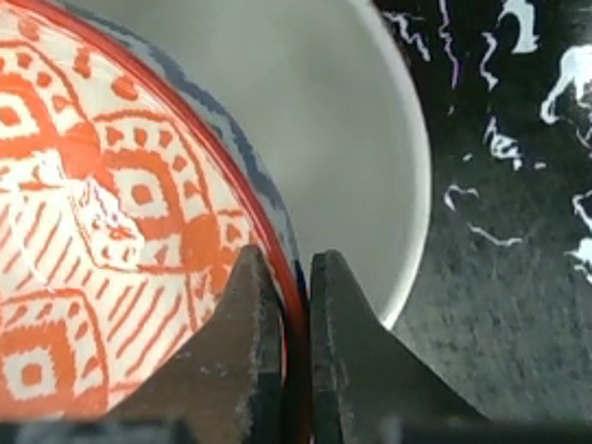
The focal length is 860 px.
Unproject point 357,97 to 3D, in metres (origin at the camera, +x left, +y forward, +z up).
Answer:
(-0.015, 0.201, 0.030)

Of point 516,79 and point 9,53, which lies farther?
point 516,79

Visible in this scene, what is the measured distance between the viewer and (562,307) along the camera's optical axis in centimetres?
22.2

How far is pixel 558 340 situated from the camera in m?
0.225

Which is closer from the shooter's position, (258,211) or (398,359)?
(398,359)

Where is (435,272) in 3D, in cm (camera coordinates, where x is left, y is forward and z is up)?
(-3.7, 22.7, -1.3)

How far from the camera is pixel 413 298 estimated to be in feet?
0.757

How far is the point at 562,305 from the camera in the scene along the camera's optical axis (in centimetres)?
22.1

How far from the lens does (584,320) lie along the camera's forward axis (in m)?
0.221

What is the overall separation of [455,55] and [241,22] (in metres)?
0.054

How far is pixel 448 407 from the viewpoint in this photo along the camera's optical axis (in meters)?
0.083

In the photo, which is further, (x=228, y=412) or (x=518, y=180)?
(x=518, y=180)

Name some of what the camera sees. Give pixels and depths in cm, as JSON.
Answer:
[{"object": "blue-and-white patterned bowl", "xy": [278, 40], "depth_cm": 20.9}]

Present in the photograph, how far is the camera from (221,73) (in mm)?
217

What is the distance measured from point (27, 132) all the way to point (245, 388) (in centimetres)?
8.4

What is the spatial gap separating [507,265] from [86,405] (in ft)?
0.369

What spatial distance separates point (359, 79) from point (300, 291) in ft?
0.298

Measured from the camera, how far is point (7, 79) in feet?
0.478
